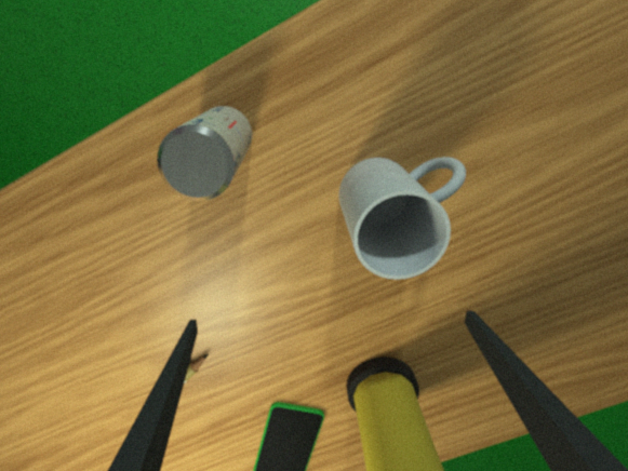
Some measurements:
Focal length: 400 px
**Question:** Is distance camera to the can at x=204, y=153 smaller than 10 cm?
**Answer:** no

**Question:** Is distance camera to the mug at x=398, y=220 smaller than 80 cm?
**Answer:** yes

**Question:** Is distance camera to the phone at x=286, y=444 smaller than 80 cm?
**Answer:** yes

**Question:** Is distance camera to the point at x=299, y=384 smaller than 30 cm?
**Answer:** no

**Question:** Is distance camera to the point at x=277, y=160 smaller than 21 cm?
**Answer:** no

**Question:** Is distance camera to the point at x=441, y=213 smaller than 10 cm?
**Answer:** no

